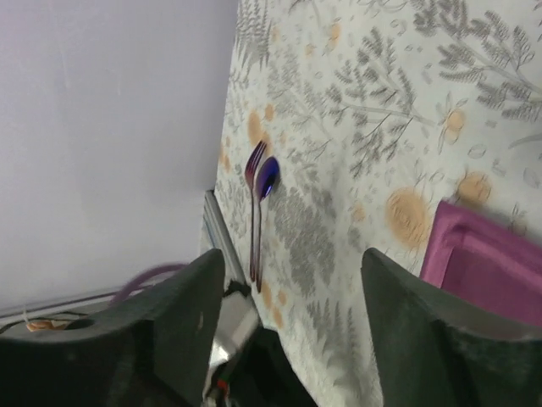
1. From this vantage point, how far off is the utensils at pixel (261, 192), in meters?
It's 0.431m away.
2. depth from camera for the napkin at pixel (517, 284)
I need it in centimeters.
Around 16.0cm.
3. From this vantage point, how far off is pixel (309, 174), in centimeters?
It's 34.8cm away.
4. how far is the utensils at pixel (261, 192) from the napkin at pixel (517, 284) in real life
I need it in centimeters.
Best guess: 30.3cm.
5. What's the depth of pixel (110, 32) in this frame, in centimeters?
Maybe 49.1cm.
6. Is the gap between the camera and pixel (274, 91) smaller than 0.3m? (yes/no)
no
